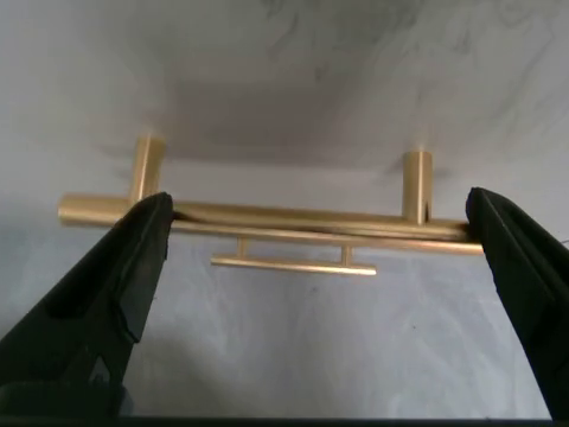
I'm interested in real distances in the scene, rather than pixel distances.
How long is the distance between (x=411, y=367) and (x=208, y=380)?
0.26m

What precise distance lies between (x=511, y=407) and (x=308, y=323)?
0.28m

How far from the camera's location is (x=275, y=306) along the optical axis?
51.5cm

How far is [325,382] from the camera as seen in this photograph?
500 millimetres

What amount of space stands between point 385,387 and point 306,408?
0.347ft

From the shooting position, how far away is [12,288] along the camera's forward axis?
536mm

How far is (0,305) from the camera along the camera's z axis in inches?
20.98

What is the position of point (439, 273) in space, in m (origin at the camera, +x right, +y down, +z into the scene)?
(0.208, 0.080, 0.516)

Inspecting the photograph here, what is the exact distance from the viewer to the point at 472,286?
511 mm

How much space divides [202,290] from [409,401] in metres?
0.30

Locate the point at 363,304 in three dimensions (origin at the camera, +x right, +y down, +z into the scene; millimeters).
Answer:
(105, 119, 511)

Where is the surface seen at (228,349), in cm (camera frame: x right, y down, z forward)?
(-7.3, 17.7, 50.9)

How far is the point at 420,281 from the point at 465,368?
0.403 ft

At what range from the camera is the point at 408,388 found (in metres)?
0.50

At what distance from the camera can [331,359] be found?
0.50 metres

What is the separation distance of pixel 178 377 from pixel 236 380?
7.5 cm

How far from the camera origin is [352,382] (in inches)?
19.64

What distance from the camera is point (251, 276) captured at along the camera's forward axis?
52.3 centimetres
